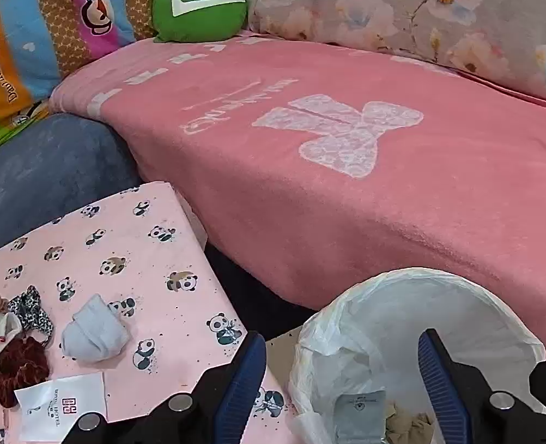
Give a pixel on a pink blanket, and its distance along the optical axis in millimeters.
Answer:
(390,193), 385 millimeters

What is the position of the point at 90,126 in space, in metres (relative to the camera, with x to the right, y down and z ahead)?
(-0.456, -0.235, 0.711)

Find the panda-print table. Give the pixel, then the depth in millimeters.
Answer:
[145, 248], 393 millimeters

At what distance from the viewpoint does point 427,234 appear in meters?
0.344

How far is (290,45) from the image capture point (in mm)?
932

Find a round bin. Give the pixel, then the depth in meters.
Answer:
(444, 275), 0.317 meters

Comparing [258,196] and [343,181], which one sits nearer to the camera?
[343,181]

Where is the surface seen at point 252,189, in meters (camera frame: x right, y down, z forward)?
(-0.030, -0.046, 0.472)

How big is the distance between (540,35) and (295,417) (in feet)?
3.086

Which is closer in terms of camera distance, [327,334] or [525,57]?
[327,334]

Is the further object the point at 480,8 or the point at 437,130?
the point at 480,8

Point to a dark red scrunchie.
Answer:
(17, 371)

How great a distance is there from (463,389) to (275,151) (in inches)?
16.07

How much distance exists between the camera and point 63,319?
318 millimetres

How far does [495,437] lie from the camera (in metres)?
0.055

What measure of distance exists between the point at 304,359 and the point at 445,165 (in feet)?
1.122

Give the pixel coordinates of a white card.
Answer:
(61, 406)

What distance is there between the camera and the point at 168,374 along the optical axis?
27.2cm

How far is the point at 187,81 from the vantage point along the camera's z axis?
27.74 inches

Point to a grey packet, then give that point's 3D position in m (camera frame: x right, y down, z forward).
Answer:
(361, 417), at (0.110, 0.265, 0.389)

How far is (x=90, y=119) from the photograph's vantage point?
74.0 cm

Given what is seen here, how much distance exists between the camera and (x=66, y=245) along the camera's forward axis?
404 millimetres

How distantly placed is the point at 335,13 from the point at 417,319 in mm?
926
